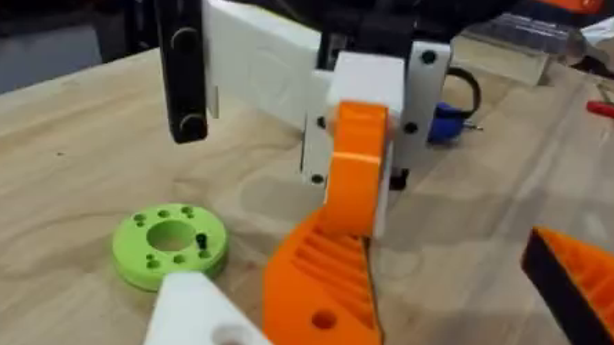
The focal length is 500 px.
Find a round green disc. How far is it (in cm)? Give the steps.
Location: (170, 239)
Edges: (115, 258), (225, 231)
Apparent size = sqrt((225 - 115)^2 + (258 - 231)^2) = 113 px
True size: about 8.6 cm
Depth = focal length * true size / apparent size = 500 * 8.6 / 113 = 38.1 cm
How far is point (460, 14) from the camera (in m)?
0.283
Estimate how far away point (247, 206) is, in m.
0.472
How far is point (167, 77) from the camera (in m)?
0.330
